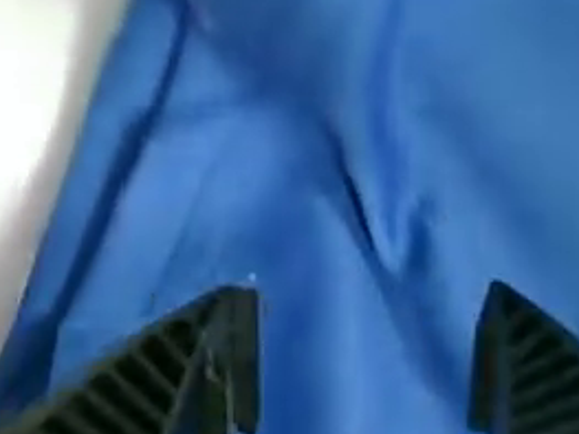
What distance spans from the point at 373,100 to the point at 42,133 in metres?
0.056

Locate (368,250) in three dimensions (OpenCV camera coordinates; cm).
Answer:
(1.4, 0.6, 17.6)

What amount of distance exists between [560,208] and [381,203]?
0.104 feet

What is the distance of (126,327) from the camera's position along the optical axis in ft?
0.584

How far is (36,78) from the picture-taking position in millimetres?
166

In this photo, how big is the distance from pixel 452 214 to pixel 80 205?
6.4 cm

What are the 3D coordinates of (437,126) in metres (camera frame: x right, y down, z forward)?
(0.025, -0.015, 0.168)

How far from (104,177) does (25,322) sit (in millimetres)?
32

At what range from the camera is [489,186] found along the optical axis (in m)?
0.173

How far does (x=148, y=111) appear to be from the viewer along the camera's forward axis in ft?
0.537

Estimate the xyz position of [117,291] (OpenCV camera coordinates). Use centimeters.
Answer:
(-3.0, 1.3, 17.5)

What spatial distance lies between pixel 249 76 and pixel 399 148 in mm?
28

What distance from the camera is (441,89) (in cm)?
16.5

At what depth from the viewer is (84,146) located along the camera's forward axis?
0.542 ft

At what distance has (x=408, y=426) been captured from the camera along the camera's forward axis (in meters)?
0.191

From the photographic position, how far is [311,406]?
0.607 feet

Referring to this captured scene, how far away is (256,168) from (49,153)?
0.117ft

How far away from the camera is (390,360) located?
0.185 m
